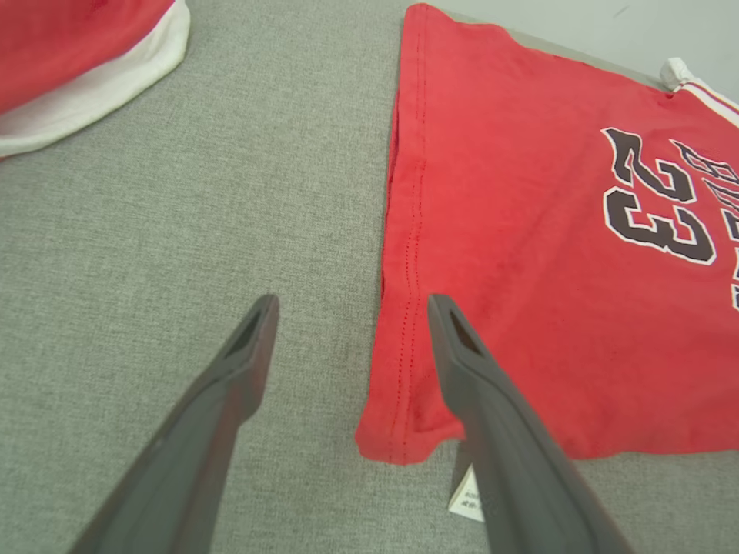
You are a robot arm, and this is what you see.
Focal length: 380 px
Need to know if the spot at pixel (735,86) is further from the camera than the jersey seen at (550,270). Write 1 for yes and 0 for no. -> 1
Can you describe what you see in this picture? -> A red jersey with a black, white-edged 23 lies on a grey textured surface in front of two dark gripper fingers, with some red and white fabric in the top left corner.
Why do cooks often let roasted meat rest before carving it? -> Resting helps the meat hold on to more of its juices when it is cut.
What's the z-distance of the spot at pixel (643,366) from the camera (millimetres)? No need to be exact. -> 189 millimeters
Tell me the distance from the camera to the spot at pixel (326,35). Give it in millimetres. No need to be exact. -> 247 millimeters
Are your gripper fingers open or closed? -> Your gripper fingers are open, with a gap between them.
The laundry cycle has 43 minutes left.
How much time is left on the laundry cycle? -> There are 43 minutes left.
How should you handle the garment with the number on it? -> Pinch a fold of the cloth gently and lift it slowly so the fabric doesn't snag or stretch.
